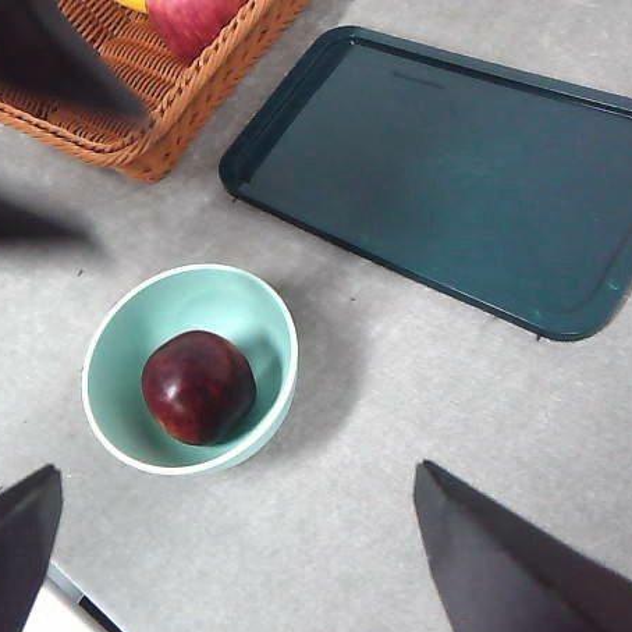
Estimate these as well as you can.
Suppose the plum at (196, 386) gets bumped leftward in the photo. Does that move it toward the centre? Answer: no
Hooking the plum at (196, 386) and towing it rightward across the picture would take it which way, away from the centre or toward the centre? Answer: toward the centre
